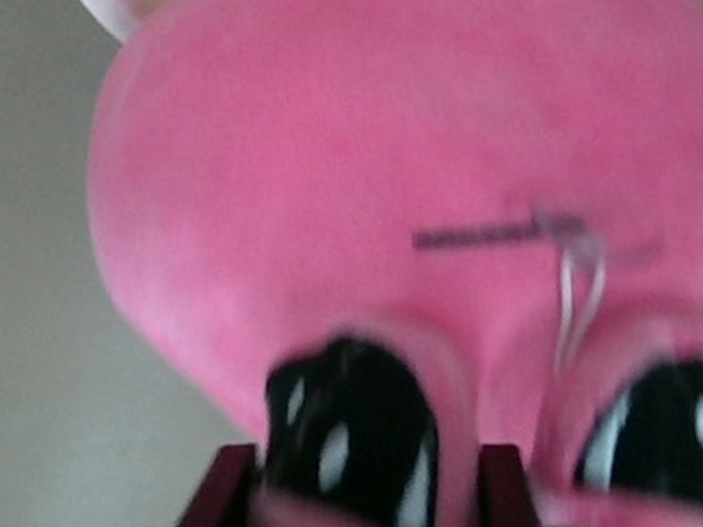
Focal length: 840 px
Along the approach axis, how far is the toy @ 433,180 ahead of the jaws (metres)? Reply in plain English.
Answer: Counting only the direction the gripper points, the toy @ 433,180 is ahead of the jaw tips by 0.024 m.
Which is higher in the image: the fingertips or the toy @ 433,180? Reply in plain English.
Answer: In the image, the toy @ 433,180 appears higher than the fingertips.
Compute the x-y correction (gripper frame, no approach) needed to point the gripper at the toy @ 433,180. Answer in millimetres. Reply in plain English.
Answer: The alignment correction needed for the toy @ 433,180 in the gripper's frame is 13 mm to the right and 58 mm up.
